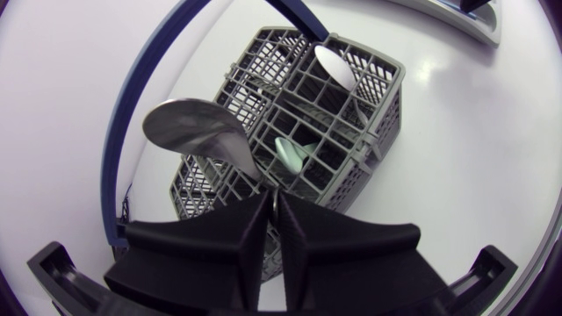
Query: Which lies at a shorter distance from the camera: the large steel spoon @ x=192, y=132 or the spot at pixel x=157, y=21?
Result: large steel spoon @ x=192, y=132
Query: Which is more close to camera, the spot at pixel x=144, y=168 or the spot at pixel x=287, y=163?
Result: spot at pixel x=287, y=163
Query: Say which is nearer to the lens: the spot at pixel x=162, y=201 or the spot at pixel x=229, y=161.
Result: spot at pixel x=229, y=161
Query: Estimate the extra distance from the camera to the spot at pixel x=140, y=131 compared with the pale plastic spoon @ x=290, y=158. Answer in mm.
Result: 495
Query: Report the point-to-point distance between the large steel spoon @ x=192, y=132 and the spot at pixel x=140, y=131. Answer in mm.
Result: 671
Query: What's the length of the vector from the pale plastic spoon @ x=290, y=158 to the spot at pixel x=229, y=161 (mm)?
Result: 37
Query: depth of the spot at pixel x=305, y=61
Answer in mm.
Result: 137
